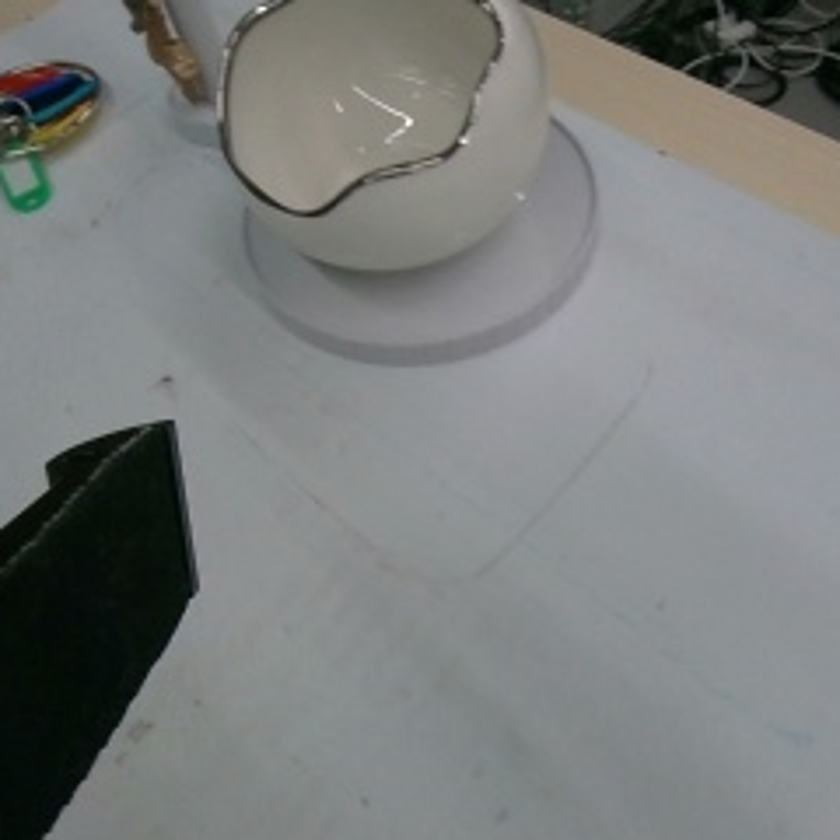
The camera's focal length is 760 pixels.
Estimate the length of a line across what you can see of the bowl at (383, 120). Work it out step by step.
Real span ≈ 13.1 cm
Edge pixels: (222, 136), (547, 136)
Apparent span = 547 - 222 = 325 px
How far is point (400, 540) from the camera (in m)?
0.29
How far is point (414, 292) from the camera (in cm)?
33.1
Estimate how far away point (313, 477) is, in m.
0.30
